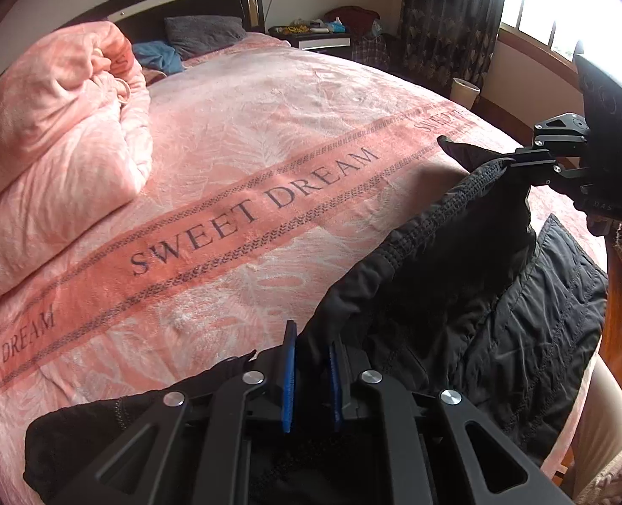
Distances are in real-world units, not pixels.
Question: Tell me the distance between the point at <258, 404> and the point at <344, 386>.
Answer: 1.1 inches.

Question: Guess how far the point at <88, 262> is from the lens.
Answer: 11.2 inches.

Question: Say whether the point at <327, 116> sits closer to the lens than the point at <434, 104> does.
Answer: Yes.

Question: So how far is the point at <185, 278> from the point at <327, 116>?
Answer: 16.4 inches.

